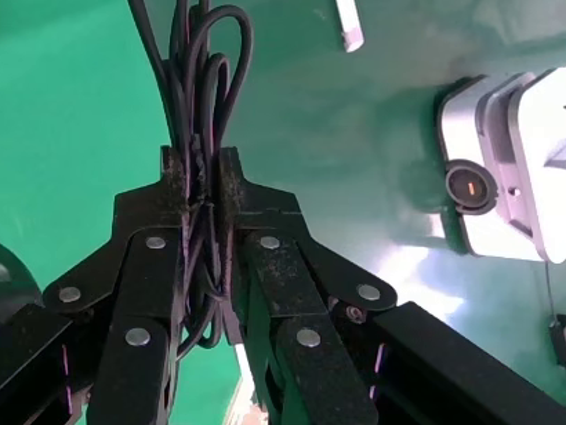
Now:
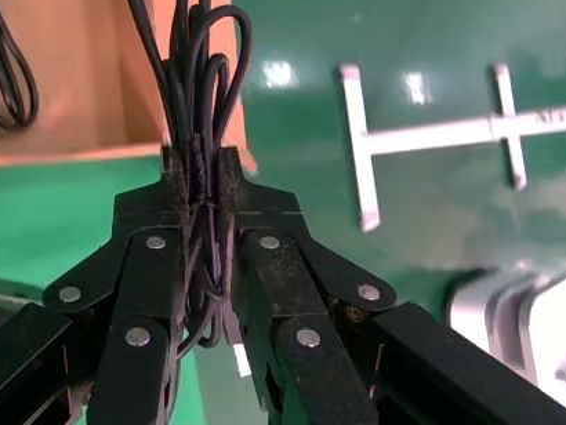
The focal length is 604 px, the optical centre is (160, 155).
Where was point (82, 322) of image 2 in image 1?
on the gripper
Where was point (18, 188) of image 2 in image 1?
out of view
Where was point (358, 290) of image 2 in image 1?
on the gripper
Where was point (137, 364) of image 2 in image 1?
on the gripper
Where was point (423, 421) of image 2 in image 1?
on the gripper
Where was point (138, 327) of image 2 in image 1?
on the gripper
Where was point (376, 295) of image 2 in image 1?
on the gripper
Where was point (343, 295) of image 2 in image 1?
on the gripper
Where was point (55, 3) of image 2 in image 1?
out of view
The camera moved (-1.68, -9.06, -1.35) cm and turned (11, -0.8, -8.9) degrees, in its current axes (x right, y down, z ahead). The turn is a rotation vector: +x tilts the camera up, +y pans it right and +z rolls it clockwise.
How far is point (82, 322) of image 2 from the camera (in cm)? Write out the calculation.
Match in image 1: it moves with the camera, so can't triangulate
Depth ≈ 9.8 cm
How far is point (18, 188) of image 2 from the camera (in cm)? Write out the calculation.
Match in image 1: out of view, so can't triangulate
Depth ≈ 44.2 cm
